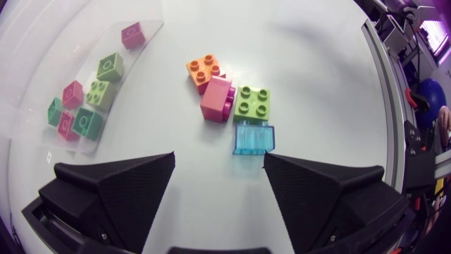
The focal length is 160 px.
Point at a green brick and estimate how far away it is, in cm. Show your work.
Position in the image: (251, 111)
Opposite edges: (235, 103), (268, 107)
Span in the image = √((268 - 235)² + (107 - 103)²) = 33 px
True span ≈ 3.0 cm
Distance from the camera = focal length × true span / span in the image = 160 × 3.0 / 33 = 14.5 cm
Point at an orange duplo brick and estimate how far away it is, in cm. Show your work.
Position in the image: (202, 67)
Opposite edges: (192, 79), (219, 66)
Span in the image = √((219 - 192)² + (79 - 66)²) = 30 px
True span ≈ 3.0 cm
Distance from the camera = focal length × true span / span in the image = 160 × 3.0 / 30 = 16.0 cm
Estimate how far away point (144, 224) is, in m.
0.06
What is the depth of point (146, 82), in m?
0.18
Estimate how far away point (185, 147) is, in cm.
15.0
